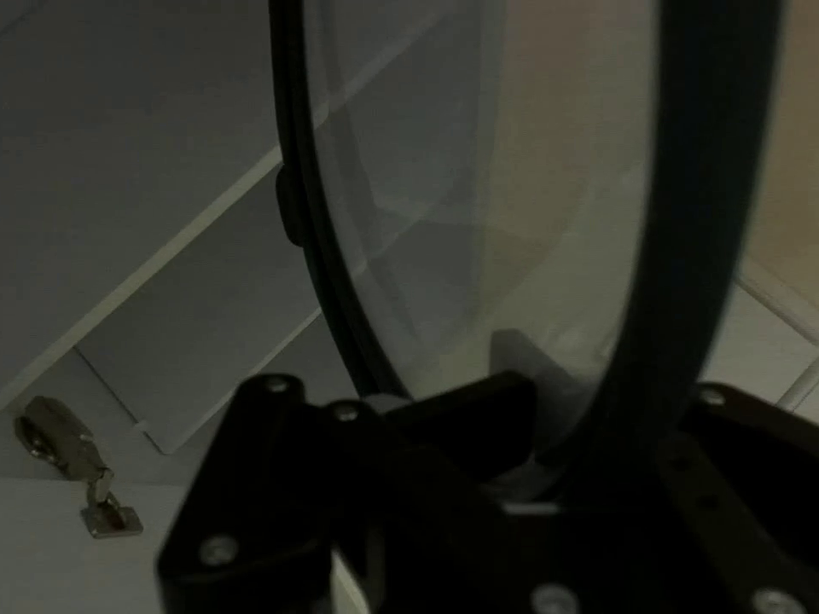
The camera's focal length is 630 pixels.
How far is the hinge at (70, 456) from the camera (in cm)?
41.6
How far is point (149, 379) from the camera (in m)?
0.604
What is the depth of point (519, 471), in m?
0.096
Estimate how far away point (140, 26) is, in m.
0.442
